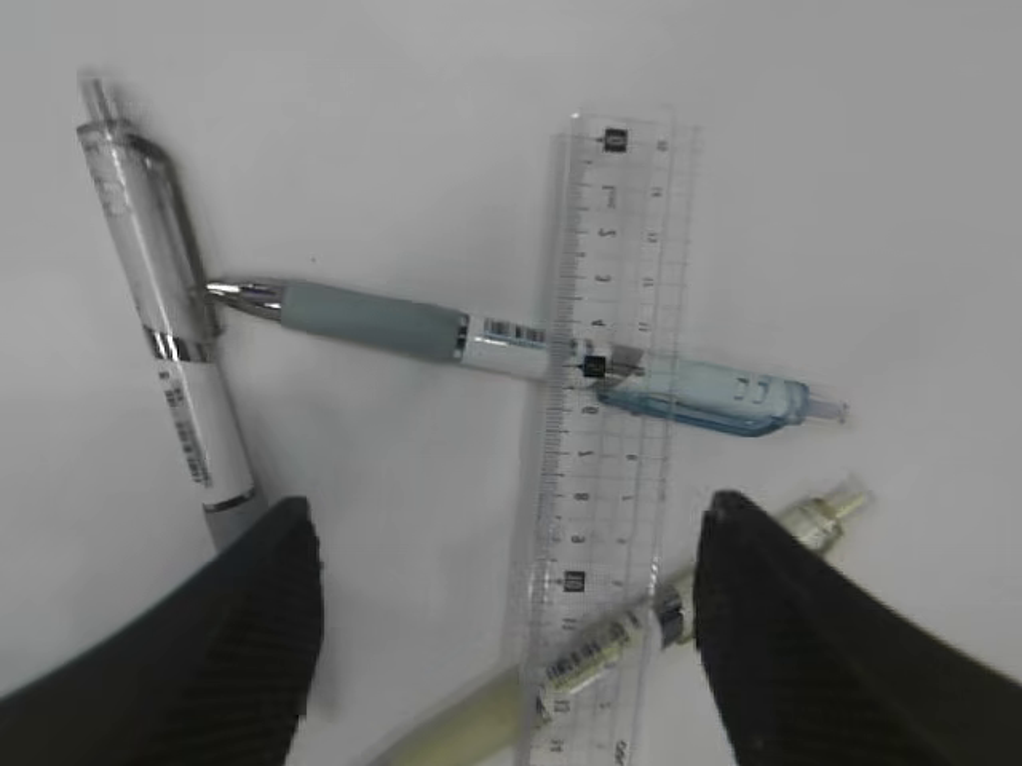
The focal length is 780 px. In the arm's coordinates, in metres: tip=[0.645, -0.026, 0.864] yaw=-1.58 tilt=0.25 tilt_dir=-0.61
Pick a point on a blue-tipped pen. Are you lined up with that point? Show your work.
Blue-tipped pen: pixel (527, 340)
Spot straight below the gripper: (461, 399)
Error right in the picture ≈ 0.015 m
Error up in the picture ≈ 0.015 m
Picture right, in the arm's axes = (cos(yaw), sin(yaw)) = (cos(-1.58), sin(-1.58)) = (-0.009, -1.000)
Picture up, in the arm's axes = (-sin(yaw), cos(yaw)) = (1.000, -0.009)
Move = error right × picture right + error up × picture up = 0.015 × (-0.009, -1.000) + 0.015 × (1.000, -0.009) = (0.015, -0.015) m
New position = tip + move = (0.645, -0.026) + (0.015, -0.015) = (0.660, -0.041) m
Distance to move = √(0.015² + (-0.015)²) = 0.021 m
Lined up (within 0.02 m)? 0.021 ≥ 0.02, so no
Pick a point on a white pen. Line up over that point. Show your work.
White pen: pixel (176, 399)
Spot straight below the gripper: (461, 399)
Error right in the picture ≈ -0.061 m
Error up in the picture ≈ 0.004 m
Picture right, in the arm's axes = (cos(yaw), sin(yaw)) = (cos(-1.58), sin(-1.58)) = (-0.009, -1.000)
Picture up, in the arm's axes = (-sin(yaw), cos(yaw)) = (1.000, -0.009)
Move = error right × picture right + error up × picture up = -0.061 × (-0.009, -1.000) + 0.004 × (1.000, -0.009) = (0.005, 0.061) m
New position = tip + move = (0.645, -0.026) + (0.005, 0.061) = (0.650, 0.035) m
Distance to move = √(0.005² + 0.061²) = 0.061 m
Already lined up (within 0.02 m)? 0.061 ≥ 0.02, so no
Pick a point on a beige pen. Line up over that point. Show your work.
Beige pen: pixel (607, 647)
Spot straight below the gripper: (461, 399)
Error right in the picture ≈ 0.033 m
Error up in the picture ≈ -0.058 m
Picture right, in the arm's axes = (cos(yaw), sin(yaw)) = (cos(-1.58), sin(-1.58)) = (-0.009, -1.000)
Picture up, in the arm's axes = (-sin(yaw), cos(yaw)) = (1.000, -0.009)
Move = error right × picture right + error up × picture up = 0.033 × (-0.009, -1.000) + (-0.058) × (1.000, -0.009) = (-0.058, -0.032) m
New position = tip + move = (0.645, -0.026) + (-0.058, -0.032) = (0.587, -0.058) m
Distance to move = √((-0.058)² + (-0.032)²) = 0.066 m
Already lined up (within 0.02 m)? 0.066 ≥ 0.02, so no
